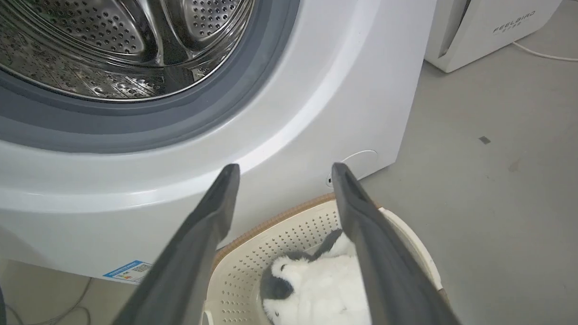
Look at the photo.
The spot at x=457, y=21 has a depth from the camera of 21.0 inches.
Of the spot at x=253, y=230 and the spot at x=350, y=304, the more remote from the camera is the spot at x=253, y=230.
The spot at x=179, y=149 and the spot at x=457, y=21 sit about 26.9 inches from each other.
